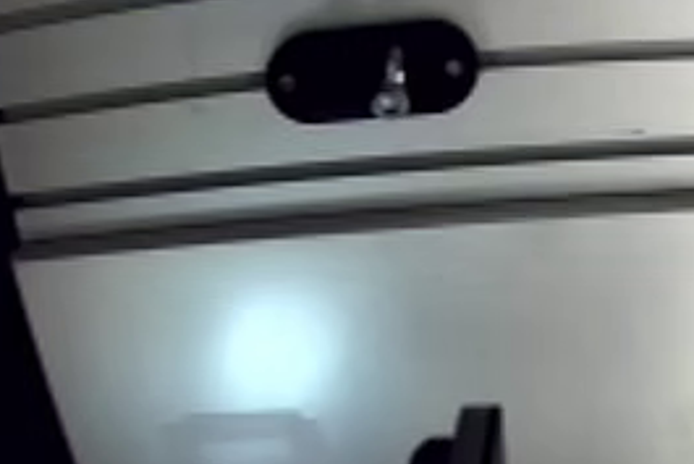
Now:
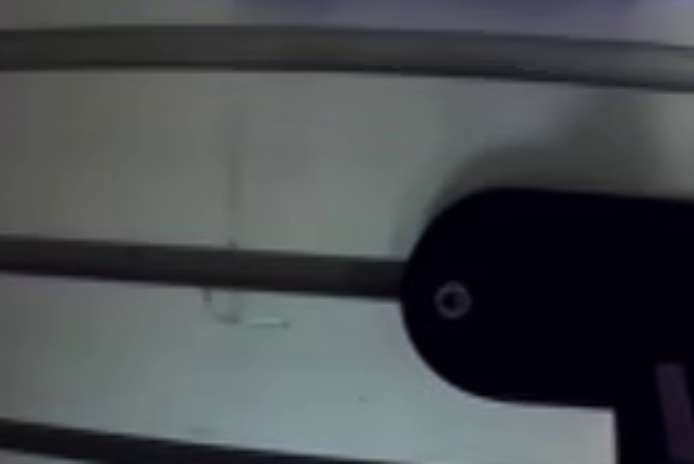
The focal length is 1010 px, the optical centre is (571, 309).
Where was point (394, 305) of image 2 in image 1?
[265, 90]
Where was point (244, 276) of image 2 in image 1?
[200, 91]
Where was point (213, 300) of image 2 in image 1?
[187, 104]
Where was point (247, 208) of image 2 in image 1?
[197, 60]
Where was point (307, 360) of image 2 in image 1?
[233, 124]
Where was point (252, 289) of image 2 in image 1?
[204, 96]
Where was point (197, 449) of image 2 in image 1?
[188, 180]
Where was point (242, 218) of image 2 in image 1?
[196, 65]
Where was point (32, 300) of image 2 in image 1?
[102, 122]
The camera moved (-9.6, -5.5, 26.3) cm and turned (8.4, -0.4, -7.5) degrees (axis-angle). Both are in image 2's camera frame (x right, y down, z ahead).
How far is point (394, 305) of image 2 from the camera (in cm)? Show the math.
Match in image 1: (265, 90)
Lens distortion: too large to triangulate
Estimated depth ≈ 22.1 cm
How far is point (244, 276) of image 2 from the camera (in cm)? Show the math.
Match in image 1: (200, 91)
Lens distortion: too large to triangulate
Estimated depth ≈ 22.3 cm
